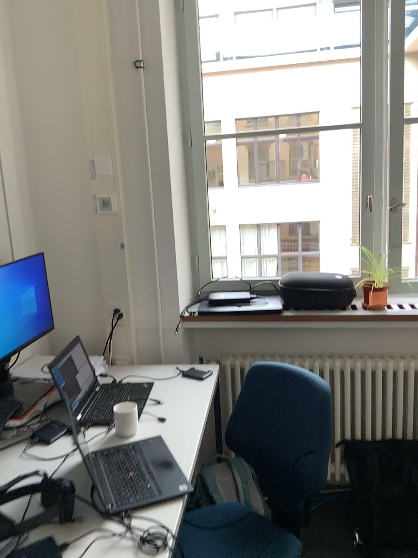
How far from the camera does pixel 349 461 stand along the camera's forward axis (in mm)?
2452

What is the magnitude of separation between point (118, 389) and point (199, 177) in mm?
1102

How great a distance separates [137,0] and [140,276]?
117cm

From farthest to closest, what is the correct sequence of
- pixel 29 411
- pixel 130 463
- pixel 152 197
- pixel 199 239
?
pixel 199 239
pixel 152 197
pixel 29 411
pixel 130 463

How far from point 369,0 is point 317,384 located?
1.72 metres

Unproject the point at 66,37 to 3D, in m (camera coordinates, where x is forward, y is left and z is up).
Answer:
(2.22, 0.61, 1.03)

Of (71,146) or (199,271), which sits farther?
(199,271)

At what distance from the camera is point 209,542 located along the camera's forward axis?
168cm

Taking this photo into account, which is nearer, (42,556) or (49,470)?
(42,556)

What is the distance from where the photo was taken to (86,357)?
2.31 m

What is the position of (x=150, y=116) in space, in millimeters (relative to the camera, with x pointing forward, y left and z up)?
(2253, 255, 703)

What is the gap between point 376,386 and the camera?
242cm

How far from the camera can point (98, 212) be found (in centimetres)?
233

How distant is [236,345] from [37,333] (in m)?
0.94

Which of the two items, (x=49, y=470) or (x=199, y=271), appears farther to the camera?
(x=199, y=271)

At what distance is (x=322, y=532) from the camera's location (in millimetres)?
2357

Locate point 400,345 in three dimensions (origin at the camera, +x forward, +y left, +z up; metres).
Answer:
(2.43, -0.88, -0.30)

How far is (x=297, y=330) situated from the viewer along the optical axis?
8.09ft

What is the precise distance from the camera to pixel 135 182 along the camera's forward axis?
7.55 feet

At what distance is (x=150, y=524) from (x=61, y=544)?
208 millimetres

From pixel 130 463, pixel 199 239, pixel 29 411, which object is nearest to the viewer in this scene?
pixel 130 463

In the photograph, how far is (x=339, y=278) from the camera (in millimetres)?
2411

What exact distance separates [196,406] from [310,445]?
0.44 meters
